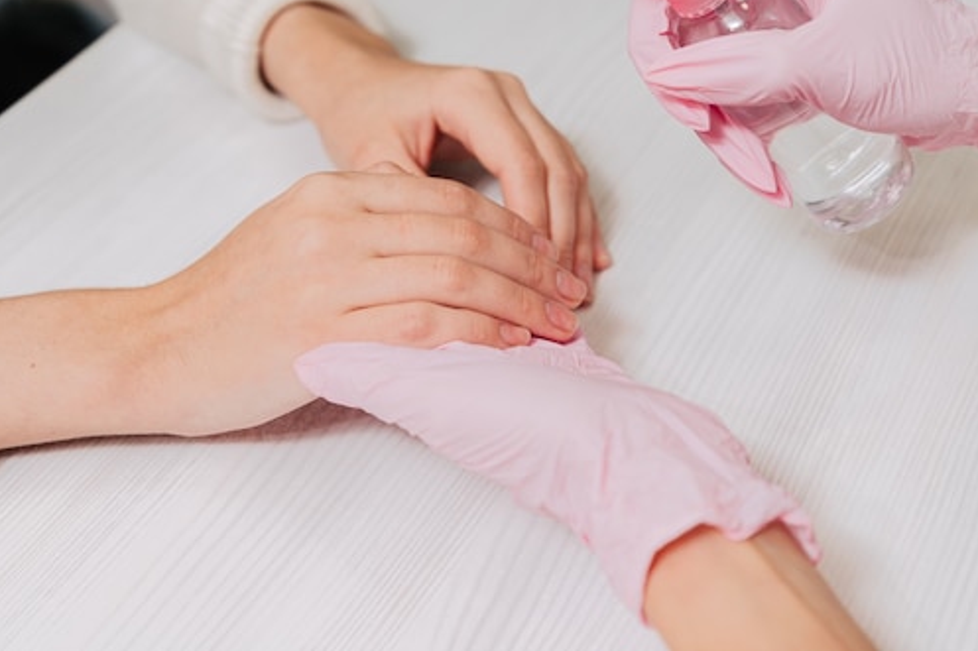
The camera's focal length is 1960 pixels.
Tell me the distance from the viewpoint to the pink rubber glove at x=567, y=443. Tell me briefly.
Answer:
67.0 cm, roughly.
Please identify which of pixel x=345, y=353 and the ribbed cuff at x=258, y=10 is nearest the camera. Tell me briefly.
Answer:
Should be pixel x=345, y=353.
Camera distance of the transparent plastic bottle at x=790, y=130? Tell me briefly.
Answer:
The depth is 79.8 cm.
Is the separation between pixel x=73, y=24 and the camera under 240 cm? Reply YES or NO.
Answer:
YES
